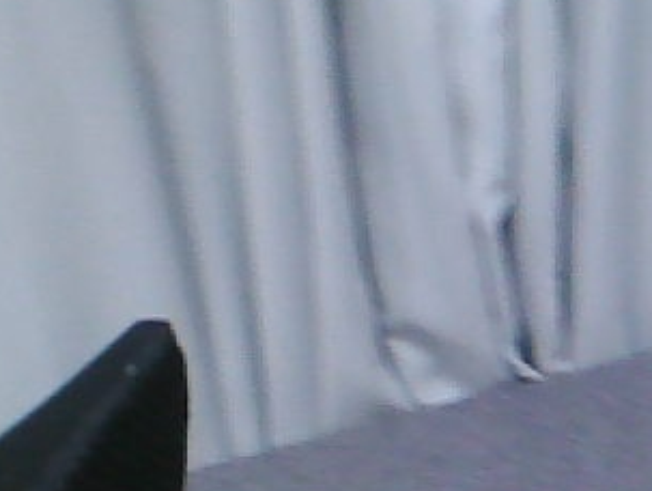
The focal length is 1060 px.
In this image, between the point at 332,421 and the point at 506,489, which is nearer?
the point at 506,489

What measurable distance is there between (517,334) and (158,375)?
59.7 cm

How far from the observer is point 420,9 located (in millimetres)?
569

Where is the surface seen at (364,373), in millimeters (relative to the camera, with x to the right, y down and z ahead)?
(24, 77, 664)

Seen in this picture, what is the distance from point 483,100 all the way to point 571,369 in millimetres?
220

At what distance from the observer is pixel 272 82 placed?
0.568 metres

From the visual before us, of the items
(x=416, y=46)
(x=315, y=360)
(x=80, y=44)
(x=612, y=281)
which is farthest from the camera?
(x=612, y=281)

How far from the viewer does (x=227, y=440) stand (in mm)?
665

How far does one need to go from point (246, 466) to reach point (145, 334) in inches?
21.67

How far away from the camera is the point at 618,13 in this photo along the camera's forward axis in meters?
0.626

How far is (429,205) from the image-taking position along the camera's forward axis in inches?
24.61

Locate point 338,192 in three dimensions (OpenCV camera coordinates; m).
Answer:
(0.007, -0.029, 0.603)

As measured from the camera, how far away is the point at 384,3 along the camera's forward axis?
1.855 feet

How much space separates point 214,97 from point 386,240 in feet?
0.457

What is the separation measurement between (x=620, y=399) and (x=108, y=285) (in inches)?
12.84

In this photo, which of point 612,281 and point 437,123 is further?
point 612,281

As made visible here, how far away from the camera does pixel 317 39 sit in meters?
0.560

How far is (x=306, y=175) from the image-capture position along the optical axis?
590 mm

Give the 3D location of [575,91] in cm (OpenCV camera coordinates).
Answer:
(15.6, -9.5, 64.8)

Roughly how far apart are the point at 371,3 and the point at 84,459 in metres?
0.495

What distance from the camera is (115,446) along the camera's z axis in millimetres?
104

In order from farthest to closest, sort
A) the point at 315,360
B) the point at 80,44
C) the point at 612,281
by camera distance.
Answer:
the point at 612,281, the point at 315,360, the point at 80,44
